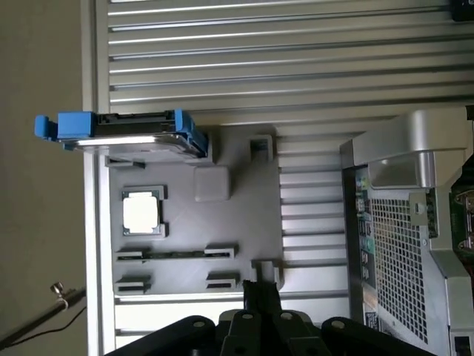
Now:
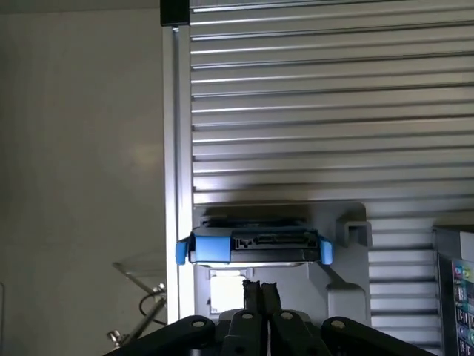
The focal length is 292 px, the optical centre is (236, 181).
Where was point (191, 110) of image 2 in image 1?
[108, 41]
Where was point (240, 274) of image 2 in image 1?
[152, 195]
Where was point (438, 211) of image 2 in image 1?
[348, 134]
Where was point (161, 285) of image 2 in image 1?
hidden
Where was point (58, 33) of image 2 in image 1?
[26, 12]
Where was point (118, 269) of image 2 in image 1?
hidden
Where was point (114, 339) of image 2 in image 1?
[57, 291]
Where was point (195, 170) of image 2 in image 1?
[113, 99]
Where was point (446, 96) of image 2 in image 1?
[355, 23]
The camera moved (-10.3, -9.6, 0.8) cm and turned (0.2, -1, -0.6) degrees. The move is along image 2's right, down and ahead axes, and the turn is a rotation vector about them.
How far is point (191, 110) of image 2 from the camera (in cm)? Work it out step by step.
Match in image 1: (108, 41)
Lens distortion: small
Without the rotation = (108, 41) rotated by (-0.2, 1, 0.6) degrees = (116, 42)
Shift in x = 116 − 191 = -75 px
Pixels from centre = 116 − 236 = -120 px
Depth = (focal length × move right − pixels from centre × move ahead) / shift = (292 × (-10.3) − (-120) × 0.8) / (-75) = (-3007.6 − (-96)) / (-75) = -2911.6 / (-75) = 38.8 cm
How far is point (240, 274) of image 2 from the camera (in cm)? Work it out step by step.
Match in image 1: (152, 195)
Lens distortion: small
Without the rotation = (152, 195) rotated by (-0.2, 1, 0.6) degrees = (157, 195)
Shift in x = 157 − 240 = -83 px
Pixels from centre = 157 − 236 = -79 px
Depth = (focal length × move right − pixels from centre × move ahead) / shift = (292 × (-10.3) − (-79) × 0.8) / (-83) = (-3007.6 − (-63.2)) / (-83) = -2944.4 / (-83) = 35.5 cm
